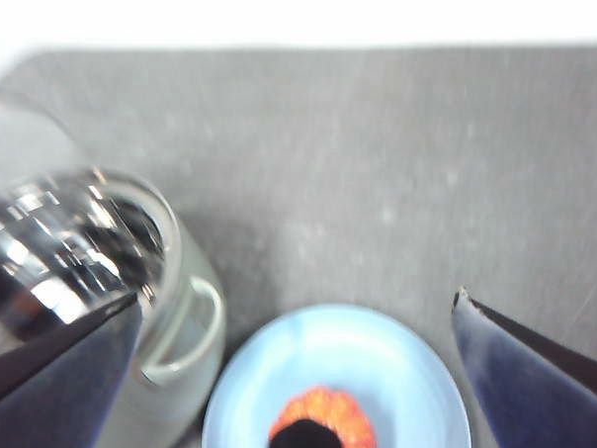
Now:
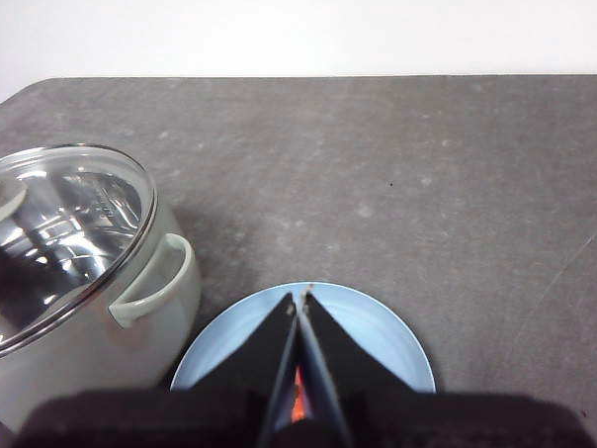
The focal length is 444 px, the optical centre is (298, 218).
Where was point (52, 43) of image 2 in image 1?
[42, 12]
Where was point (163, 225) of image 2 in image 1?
[187, 267]
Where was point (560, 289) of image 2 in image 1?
[593, 309]
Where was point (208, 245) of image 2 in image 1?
[228, 256]
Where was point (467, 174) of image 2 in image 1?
[494, 171]
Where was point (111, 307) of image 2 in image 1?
[147, 370]
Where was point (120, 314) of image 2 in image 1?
[154, 378]
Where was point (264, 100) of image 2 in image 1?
[273, 77]
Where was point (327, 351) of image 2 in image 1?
on the gripper
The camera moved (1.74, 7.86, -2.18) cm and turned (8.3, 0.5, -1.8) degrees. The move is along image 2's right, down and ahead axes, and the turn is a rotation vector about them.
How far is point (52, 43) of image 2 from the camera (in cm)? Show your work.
In image 1: (42, 12)
Lens distortion: small
Corrected for the turn = (42, 12) rotated by (-8.3, -0.5, 1.8) degrees = (56, 78)
Parallax in y = 78 - 43 = 35 px
Pixels from centre = 78 - 218 = -140 px
Depth = (focal length * move down - pixels from centre * move ahead) / parallax = (444 * 7.86 - (-140) * (-2.18)) / 35 = (3489.84 - 305.2) / 35 = 3184.64 / 35 = 91.0 cm
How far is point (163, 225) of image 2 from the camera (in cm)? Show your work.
In image 1: (187, 267)
Lens distortion: small
Corrected for the turn = (187, 267) rotated by (-8.3, -0.5, 1.8) degrees = (177, 330)
Parallax in y = 330 - 225 = 105 px
Pixels from centre = 330 - 218 = 112 px
Depth = (focal length * move down - pixels from centre * move ahead) / parallax = (444 * 7.86 - 112 * (-2.18)) / 105 = (3489.84 - (-244.16)) / 105 = 3734 / 105 = 35.6 cm
